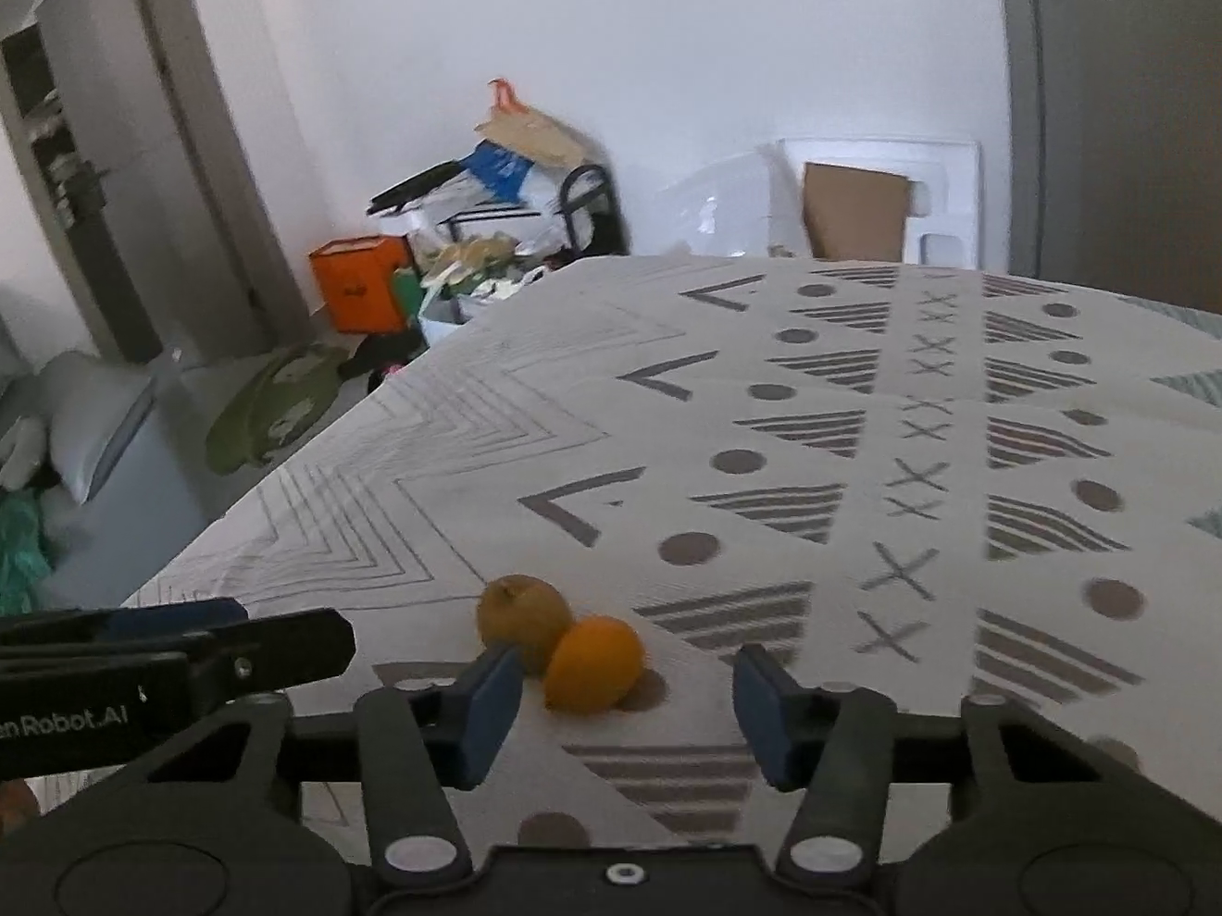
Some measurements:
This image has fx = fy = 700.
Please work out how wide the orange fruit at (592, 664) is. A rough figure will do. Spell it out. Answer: two centimetres
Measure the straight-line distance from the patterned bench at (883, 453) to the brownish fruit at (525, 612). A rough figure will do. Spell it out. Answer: thirteen centimetres
